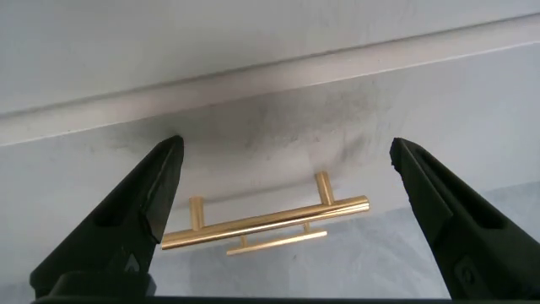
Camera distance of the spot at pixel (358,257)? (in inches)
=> 23.1 in
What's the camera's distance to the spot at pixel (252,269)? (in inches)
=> 23.8 in
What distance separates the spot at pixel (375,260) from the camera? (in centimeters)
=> 58.2 cm
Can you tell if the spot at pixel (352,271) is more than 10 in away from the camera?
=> Yep
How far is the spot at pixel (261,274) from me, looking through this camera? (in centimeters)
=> 59.9 cm
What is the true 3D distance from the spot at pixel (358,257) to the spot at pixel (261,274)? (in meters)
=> 0.213 m
